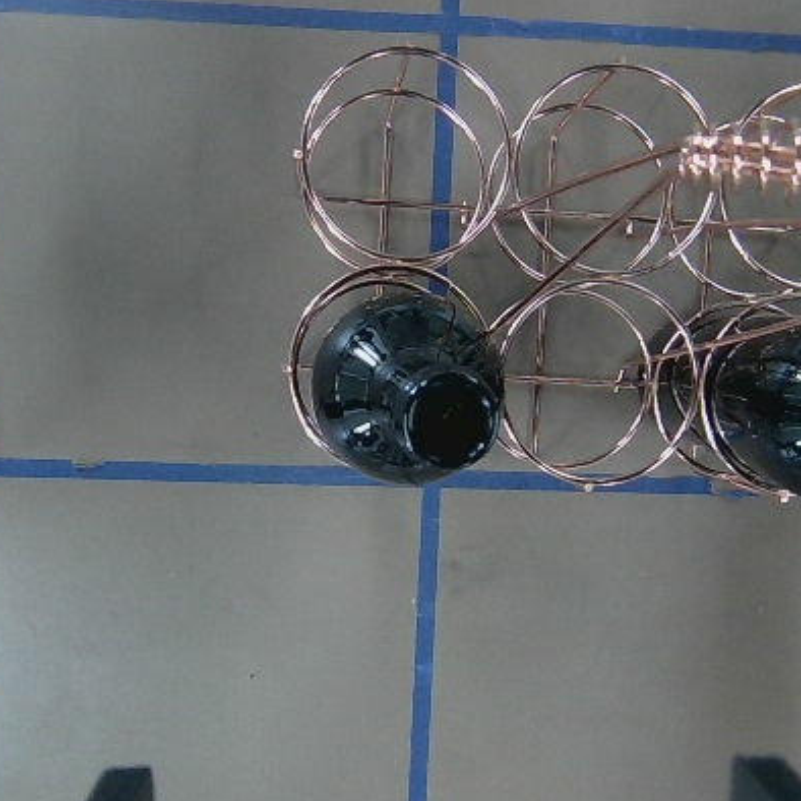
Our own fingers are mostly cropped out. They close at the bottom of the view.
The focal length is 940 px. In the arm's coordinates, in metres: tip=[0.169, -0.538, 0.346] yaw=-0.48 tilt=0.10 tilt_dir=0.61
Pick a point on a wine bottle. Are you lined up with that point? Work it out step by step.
Wine bottle: pixel (373, 389)
Where the gripper would land: (360, 544)
Gap right in the picture ≈ -0.002 m
Gap up in the picture ≈ 0.075 m
Picture right, in the arm's axes = (cos(yaw), sin(yaw)) = (cos(-0.48), sin(-0.48)) = (0.887, -0.462)
Picture up, in the arm's axes = (-sin(yaw), cos(yaw)) = (0.462, 0.887)
Move = gap right × picture right + gap up × picture up = -0.002 × (0.887, -0.462) + 0.075 × (0.462, 0.887) = (0.033, 0.067) m
New position = tip + move = (0.169, -0.538) + (0.033, 0.067) = (0.202, -0.471) m
Length of the move = √(0.033² + 0.067²) = 0.075 m
Lined up (within 0.02 m)? 0.075 ≥ 0.02, so no
